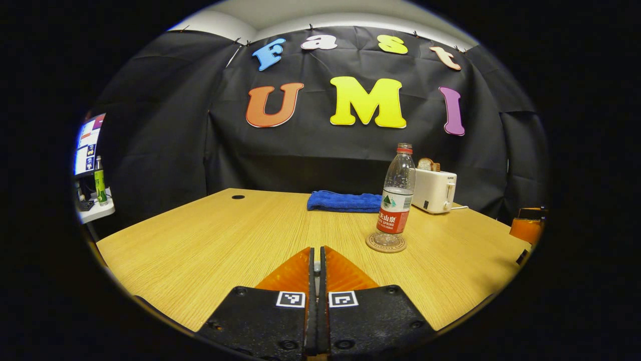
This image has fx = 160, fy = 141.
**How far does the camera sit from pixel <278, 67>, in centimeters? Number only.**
66.8

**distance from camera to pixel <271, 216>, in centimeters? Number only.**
41.7

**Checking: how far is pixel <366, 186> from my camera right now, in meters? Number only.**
0.654

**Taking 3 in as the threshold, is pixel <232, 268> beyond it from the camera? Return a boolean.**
True

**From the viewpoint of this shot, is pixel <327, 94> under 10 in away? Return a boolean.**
False

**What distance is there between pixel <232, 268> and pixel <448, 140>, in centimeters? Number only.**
88.4

